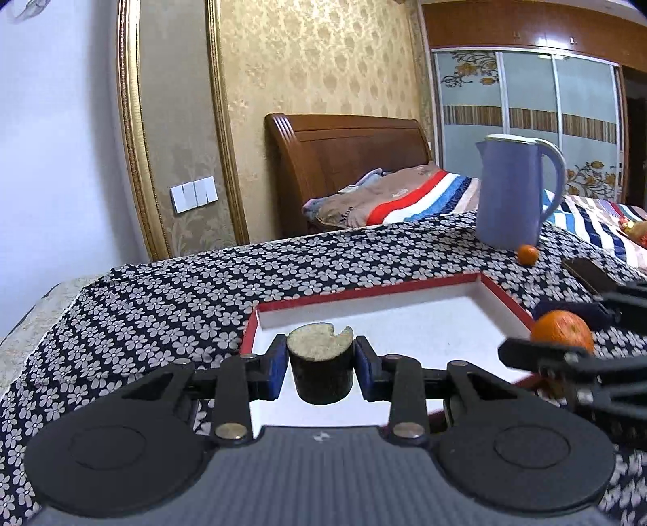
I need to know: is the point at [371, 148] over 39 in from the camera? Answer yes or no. Yes.
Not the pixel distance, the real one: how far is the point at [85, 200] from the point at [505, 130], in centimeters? Estimated: 372.0 cm.
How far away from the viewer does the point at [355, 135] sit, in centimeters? I'd estimate 160.9 cm.
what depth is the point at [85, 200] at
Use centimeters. I'd say 71.7 cm.
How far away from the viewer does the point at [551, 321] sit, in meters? That's 0.132 m.
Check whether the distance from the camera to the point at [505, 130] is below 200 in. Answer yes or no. Yes.
